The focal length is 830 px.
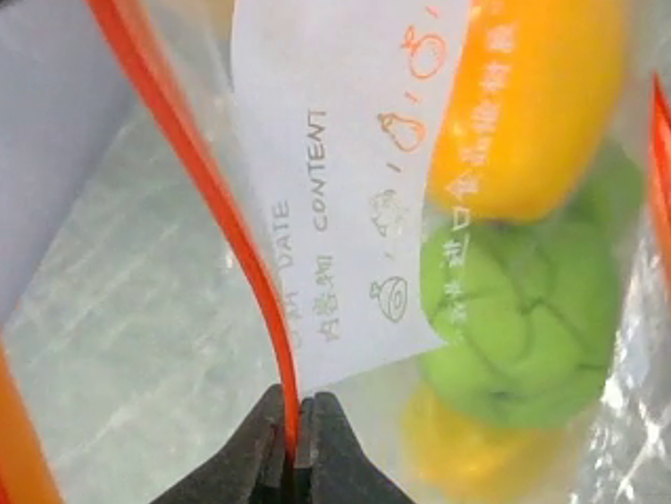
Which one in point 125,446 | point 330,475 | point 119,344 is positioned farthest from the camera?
point 119,344

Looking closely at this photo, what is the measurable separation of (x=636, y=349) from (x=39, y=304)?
49.3 centimetres

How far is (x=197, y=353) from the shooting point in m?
0.568

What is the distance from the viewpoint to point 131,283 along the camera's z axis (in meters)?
0.634

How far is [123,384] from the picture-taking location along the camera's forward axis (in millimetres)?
601

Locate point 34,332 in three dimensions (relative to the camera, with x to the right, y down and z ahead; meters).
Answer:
(-0.250, 0.067, 0.686)

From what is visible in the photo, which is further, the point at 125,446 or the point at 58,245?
the point at 58,245

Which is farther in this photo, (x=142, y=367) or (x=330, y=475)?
(x=142, y=367)

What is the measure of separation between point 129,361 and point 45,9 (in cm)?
28.8

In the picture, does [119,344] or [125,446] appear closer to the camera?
[125,446]

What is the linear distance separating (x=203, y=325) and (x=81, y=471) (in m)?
0.146

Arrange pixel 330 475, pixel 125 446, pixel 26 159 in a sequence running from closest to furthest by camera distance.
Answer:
pixel 330 475 → pixel 125 446 → pixel 26 159

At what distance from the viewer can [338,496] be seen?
0.090 metres

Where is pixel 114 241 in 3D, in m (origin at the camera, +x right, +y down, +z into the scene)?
(-0.176, -0.008, 0.662)

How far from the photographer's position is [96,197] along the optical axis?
0.697 m

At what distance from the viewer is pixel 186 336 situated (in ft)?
1.905

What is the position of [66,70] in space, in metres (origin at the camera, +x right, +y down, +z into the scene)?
(-0.223, -0.150, 0.696)

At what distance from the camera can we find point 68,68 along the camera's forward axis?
2.285 feet

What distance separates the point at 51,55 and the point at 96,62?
0.126 ft

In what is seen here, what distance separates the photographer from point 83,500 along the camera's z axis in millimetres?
584

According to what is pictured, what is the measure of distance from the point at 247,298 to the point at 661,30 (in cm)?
29.8

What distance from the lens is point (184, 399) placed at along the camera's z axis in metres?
0.560

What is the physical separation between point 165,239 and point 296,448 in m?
0.531
